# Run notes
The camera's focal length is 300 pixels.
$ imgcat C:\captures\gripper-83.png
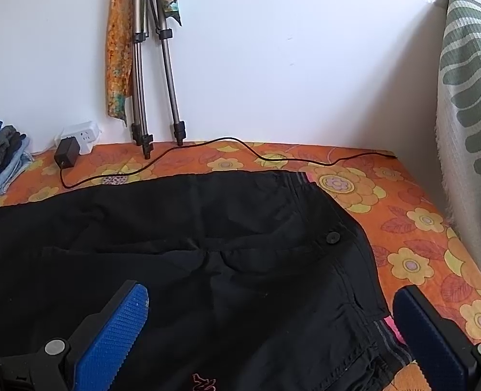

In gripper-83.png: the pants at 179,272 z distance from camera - 31.9 centimeters
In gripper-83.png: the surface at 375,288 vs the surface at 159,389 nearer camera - the surface at 159,389
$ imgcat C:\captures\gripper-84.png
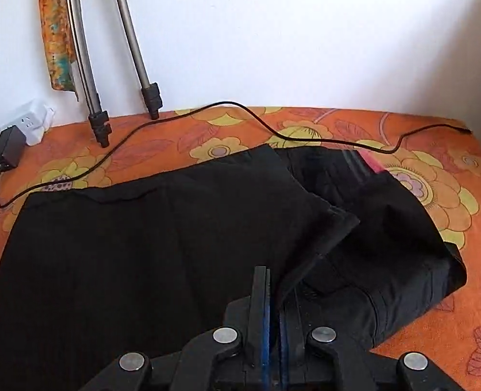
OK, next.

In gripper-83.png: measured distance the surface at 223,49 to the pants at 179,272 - 45.8 centimeters
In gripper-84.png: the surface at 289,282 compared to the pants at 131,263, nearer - the surface at 289,282
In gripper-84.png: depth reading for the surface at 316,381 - 6.3 centimeters
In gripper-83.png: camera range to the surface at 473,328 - 23.2 centimeters
